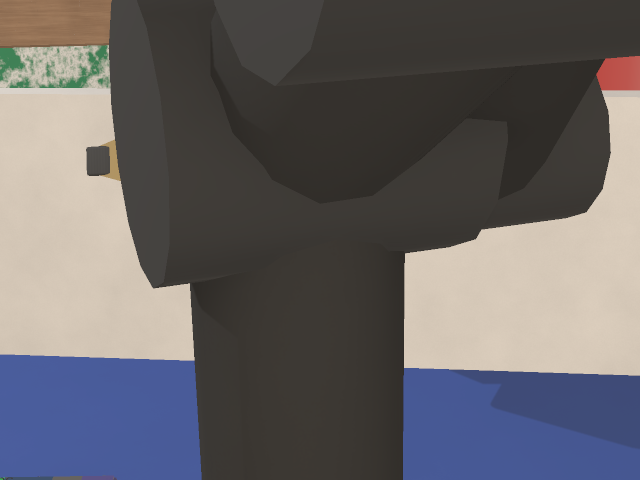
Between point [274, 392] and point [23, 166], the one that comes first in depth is point [274, 392].
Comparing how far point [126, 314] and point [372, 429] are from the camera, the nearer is point [372, 429].
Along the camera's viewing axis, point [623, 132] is 25.1 inches out.
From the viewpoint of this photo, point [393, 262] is 10.8 inches away.
